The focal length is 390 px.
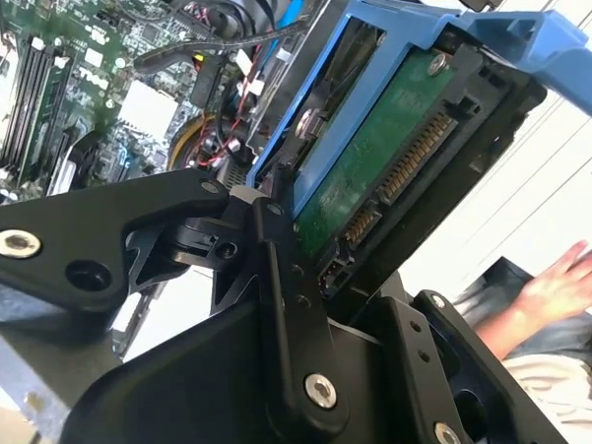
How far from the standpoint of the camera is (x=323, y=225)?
0.382 feet

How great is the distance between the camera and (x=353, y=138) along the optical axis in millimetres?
120

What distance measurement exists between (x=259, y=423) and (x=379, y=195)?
6.2 cm

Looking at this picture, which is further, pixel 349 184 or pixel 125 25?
pixel 125 25

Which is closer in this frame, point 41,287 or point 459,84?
point 41,287

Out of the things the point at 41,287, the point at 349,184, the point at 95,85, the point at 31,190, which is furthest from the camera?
the point at 31,190

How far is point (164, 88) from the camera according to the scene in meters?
0.36

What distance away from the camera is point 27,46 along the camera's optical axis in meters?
0.33

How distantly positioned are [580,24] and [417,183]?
384 mm

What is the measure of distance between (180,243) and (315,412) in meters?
0.06

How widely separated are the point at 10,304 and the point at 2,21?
387mm

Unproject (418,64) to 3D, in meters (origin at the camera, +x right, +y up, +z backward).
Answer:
(0.032, 0.042, -0.102)

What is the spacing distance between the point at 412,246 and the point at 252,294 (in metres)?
0.04

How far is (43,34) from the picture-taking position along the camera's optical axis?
0.33m

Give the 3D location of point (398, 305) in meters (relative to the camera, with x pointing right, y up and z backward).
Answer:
(0.027, -0.022, -0.104)

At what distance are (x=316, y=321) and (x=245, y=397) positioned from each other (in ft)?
0.07

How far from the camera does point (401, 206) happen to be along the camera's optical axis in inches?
3.90

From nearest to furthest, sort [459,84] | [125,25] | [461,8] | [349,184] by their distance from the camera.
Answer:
1. [459,84]
2. [349,184]
3. [461,8]
4. [125,25]

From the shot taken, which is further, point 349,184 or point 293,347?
point 349,184

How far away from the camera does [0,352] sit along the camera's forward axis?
6.2 centimetres

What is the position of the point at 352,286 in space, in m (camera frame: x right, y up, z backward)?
(0.016, -0.019, -0.112)

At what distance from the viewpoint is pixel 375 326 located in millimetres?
106

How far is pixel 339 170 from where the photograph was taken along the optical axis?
0.12 metres
